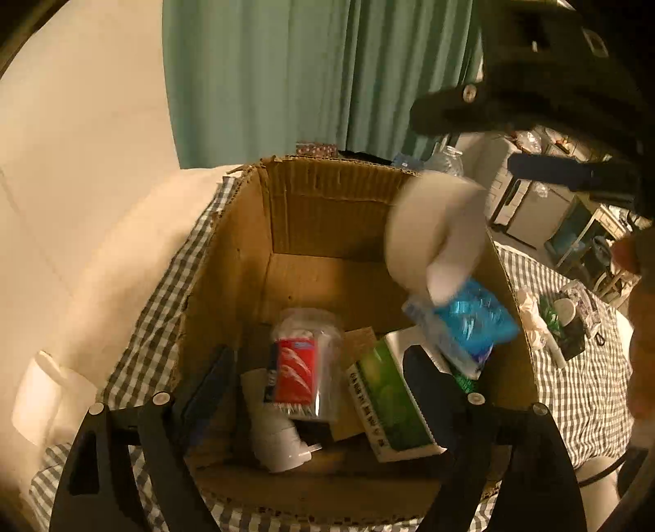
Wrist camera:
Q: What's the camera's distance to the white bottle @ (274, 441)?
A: 16.2 cm from the camera.
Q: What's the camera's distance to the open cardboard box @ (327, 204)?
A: 24.8 cm from the camera.
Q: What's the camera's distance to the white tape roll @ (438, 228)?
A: 9.9 cm from the camera.
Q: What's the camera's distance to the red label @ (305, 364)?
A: 17.1 cm from the camera.
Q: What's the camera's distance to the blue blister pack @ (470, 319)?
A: 12.4 cm from the camera.
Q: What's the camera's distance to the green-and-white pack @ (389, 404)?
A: 14.5 cm from the camera.
